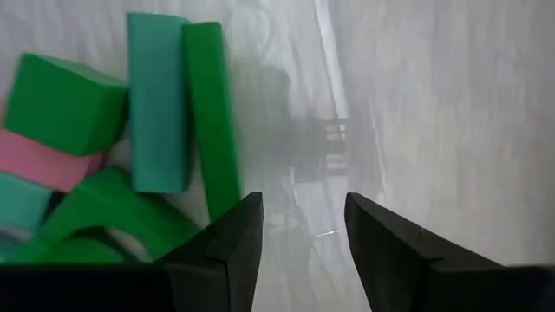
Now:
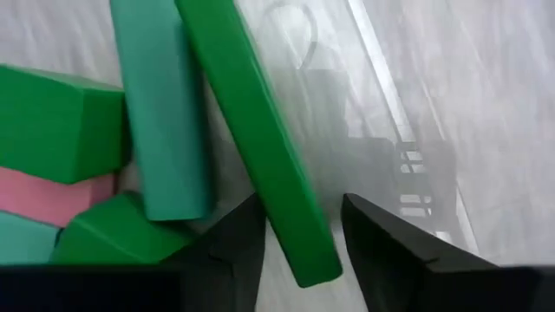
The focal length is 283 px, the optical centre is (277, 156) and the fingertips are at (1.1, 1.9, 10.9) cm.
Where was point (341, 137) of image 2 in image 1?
[288, 120]
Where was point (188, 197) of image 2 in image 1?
[170, 176]
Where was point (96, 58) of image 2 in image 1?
[100, 53]
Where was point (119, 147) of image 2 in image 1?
[115, 131]
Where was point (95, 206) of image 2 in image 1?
[92, 176]
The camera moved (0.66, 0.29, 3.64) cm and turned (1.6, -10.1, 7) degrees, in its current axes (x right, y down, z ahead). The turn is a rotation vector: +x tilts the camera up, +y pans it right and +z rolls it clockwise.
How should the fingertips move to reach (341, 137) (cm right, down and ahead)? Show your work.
Same point in image 1: (288, 120)
Lens distortion: too large to triangulate
Depth: about 10.4 cm
Right of the camera = (x - centre x) * depth / focal length = (341 - 277) * 10.4 / 283 = 2.4 cm
Down from the camera = (y - centre y) * depth / focal length = (137 - 156) * 10.4 / 283 = -0.7 cm
From the fingertips = (right, down, depth) - fingertips = (2.4, -0.7, 10.4) - (1.1, 1.9, 10.9) = (1.3, -2.6, -0.5) cm
Between the fingers? no
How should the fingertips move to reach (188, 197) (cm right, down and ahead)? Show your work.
Same point in image 1: (170, 176)
Lens distortion: small
Without the rotation = (170, 176) rotated by (-1.6, 10.1, -7) degrees = (227, 192)
Disparity in x = 227 - 188 = 39 px
Pixels from centre = 227 - 277 = -50 px
Depth = (focal length * move right - pixels from centre * move ahead) / disparity = (283 * 0.66 - (-50) * 3.64) / 39 = (186.78 - (-182)) / 39 = 368.78 / 39 = 9.5 cm
Right of the camera = (x - centre x) * depth / focal length = (188 - 277) * 9.5 / 283 = -3.0 cm
Down from the camera = (y - centre y) * depth / focal length = (197 - 156) * 9.5 / 283 = 1.4 cm
From the fingertips = (right, down, depth) - fingertips = (-3.0, 1.4, 9.5) - (1.1, 1.9, 10.9) = (-4.1, -0.5, -1.4) cm
Between the fingers? maybe
